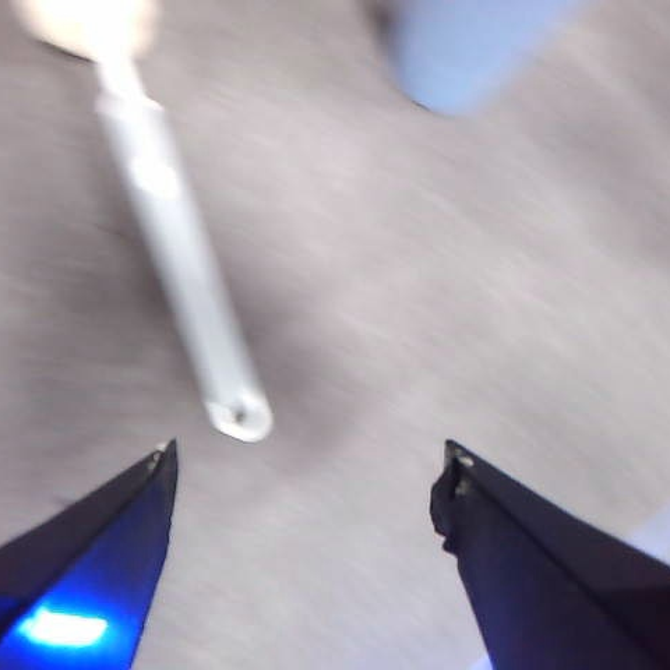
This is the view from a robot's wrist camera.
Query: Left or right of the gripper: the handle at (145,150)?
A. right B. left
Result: B. left
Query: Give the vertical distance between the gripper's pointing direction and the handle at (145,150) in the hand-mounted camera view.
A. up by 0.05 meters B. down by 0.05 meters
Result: A. up by 0.05 meters
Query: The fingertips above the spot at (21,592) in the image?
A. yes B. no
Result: A. yes
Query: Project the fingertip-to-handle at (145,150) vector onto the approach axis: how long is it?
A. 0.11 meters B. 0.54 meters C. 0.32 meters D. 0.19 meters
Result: D. 0.19 meters
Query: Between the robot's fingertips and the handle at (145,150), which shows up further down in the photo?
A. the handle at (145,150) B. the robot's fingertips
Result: B. the robot's fingertips
